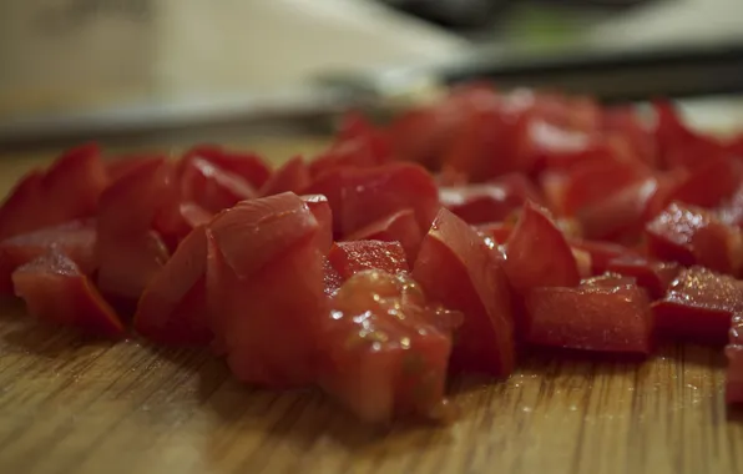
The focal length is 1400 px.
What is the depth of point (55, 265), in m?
0.20
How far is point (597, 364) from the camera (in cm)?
18.8
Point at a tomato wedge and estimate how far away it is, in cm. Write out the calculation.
Location: (262, 288)
Edges: (262, 198), (272, 386)
Size in the image = √((272 − 262)² + (386 − 198)²) = 188 px
Real size ≈ 2.4 cm
Depth = focal length × real size ÷ size in the image = 1400 × 2.4 ÷ 188 = 17.9 cm
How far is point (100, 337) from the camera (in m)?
0.20
